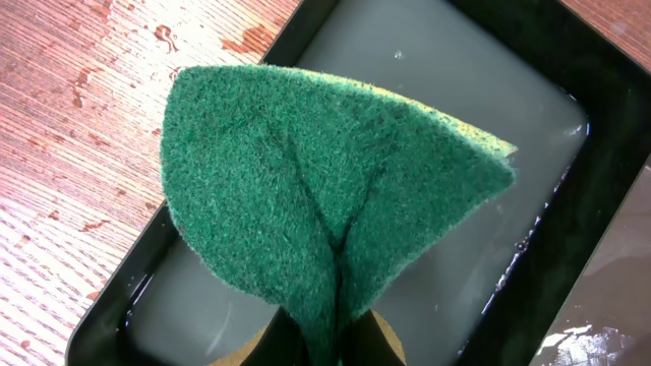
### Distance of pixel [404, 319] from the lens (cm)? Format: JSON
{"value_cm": 19.2}

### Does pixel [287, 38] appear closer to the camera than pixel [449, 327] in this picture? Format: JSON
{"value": true}

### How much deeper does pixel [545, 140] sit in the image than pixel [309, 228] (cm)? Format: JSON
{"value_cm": 12.9}

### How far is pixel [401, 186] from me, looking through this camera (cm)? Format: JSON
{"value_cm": 6.9}

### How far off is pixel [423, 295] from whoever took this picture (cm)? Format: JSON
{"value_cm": 19.3}

